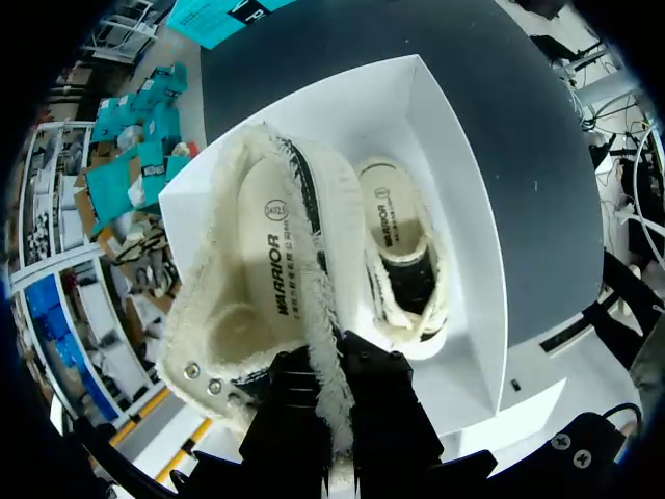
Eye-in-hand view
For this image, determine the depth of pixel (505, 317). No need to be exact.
approx. 14 cm

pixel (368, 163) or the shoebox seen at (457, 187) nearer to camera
the shoebox seen at (457, 187)

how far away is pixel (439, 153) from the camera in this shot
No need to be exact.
approx. 19 cm

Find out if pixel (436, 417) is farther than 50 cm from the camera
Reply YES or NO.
NO

